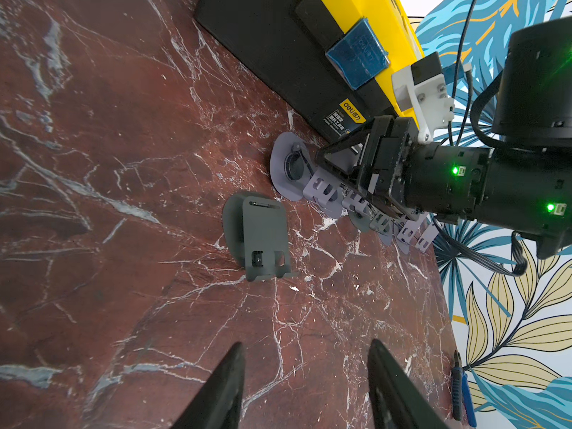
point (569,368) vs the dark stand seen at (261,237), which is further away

point (569,368)

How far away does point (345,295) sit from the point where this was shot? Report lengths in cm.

35.4 centimeters

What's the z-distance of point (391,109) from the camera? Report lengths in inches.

13.7 inches

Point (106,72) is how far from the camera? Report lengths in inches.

8.5 inches

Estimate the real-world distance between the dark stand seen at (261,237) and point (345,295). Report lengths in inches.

7.0 inches

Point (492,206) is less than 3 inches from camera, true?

no

